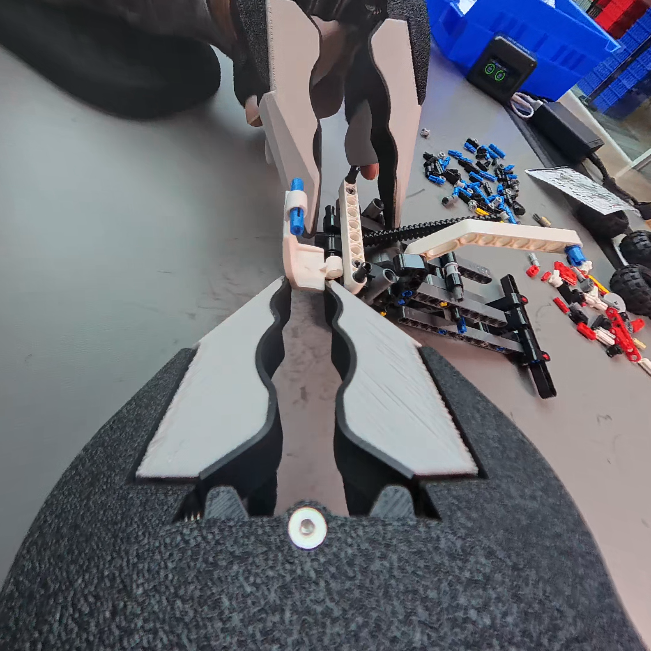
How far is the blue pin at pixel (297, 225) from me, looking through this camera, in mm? 136 mm
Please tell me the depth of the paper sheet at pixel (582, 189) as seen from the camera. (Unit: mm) 408 mm
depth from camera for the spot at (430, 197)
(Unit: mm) 314 mm
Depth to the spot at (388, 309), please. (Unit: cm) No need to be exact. 20 cm
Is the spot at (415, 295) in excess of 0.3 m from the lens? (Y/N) N
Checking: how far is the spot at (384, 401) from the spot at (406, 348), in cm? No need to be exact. 2 cm
